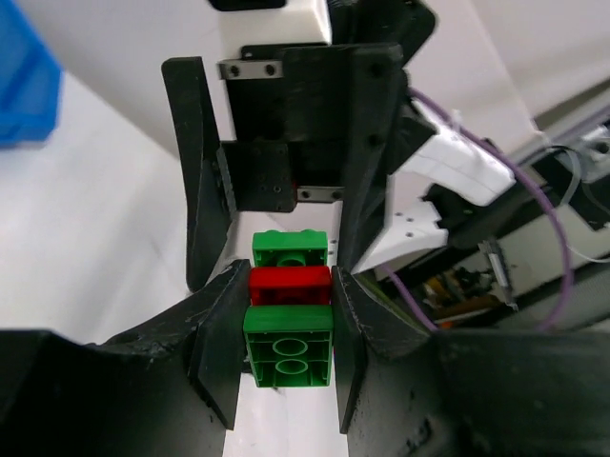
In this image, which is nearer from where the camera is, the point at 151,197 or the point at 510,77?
the point at 151,197

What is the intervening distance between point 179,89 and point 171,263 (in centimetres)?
40.5

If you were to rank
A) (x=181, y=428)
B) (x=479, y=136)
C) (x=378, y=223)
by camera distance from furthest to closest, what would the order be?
(x=479, y=136) > (x=378, y=223) > (x=181, y=428)

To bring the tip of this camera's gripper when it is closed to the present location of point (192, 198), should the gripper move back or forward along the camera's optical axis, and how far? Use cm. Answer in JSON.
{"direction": "forward", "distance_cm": 4.5}

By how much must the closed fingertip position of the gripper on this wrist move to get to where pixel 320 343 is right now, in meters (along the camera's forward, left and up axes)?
(-0.003, -0.012, -0.027)

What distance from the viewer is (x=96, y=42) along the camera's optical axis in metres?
0.623

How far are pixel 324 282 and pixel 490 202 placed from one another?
1.275ft

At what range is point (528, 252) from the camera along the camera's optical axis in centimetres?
367.4

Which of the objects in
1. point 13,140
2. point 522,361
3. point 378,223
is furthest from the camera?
point 13,140

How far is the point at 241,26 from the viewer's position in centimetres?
19.3

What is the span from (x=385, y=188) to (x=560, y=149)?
69.8cm

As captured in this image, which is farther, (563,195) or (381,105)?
(563,195)

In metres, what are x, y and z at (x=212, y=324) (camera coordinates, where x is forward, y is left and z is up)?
(0.087, 0.022, -0.021)

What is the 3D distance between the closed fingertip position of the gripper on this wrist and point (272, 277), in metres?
0.008

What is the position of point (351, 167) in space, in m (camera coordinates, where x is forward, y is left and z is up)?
(0.184, -0.023, 0.032)

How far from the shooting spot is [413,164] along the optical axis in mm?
361

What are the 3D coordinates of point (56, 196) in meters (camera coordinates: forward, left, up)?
(0.465, 0.312, 0.044)

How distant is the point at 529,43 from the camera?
0.624m

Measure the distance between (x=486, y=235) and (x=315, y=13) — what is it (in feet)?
1.341

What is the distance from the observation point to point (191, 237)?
0.189m

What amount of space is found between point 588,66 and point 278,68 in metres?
0.713

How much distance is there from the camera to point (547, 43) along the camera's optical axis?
624mm

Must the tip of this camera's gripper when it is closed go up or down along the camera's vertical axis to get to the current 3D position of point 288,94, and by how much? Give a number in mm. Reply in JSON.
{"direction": "up", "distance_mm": 90}

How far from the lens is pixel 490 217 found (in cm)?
46.7

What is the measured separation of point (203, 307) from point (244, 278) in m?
0.037

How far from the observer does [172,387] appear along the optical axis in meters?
0.061

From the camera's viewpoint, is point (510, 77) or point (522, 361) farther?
point (510, 77)
